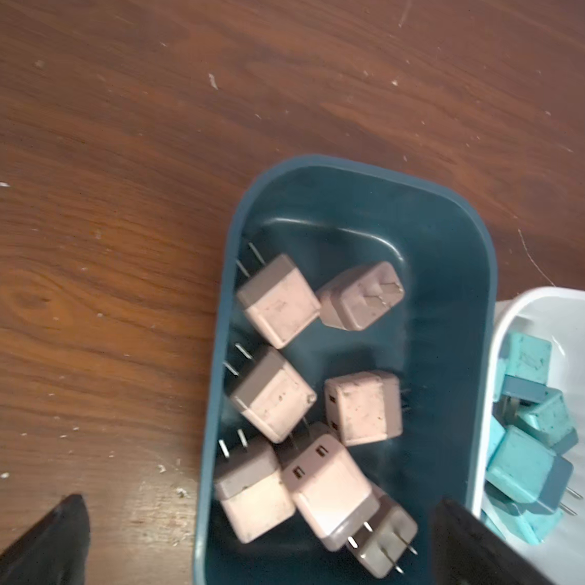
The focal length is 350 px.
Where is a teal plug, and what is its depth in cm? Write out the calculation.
Position in the image: (544, 420)
Opposite edges: (536, 404), (568, 450)
Size in the image = √((568 − 536)² + (450 − 404)²) = 56 px
Physical size ≈ 4.4 cm
Distance from the camera = focal length × physical size ÷ size in the image = 350 × 4.4 ÷ 56 = 27.5 cm
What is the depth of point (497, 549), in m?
0.071
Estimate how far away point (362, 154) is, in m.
0.257
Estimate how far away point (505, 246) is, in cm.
29.8
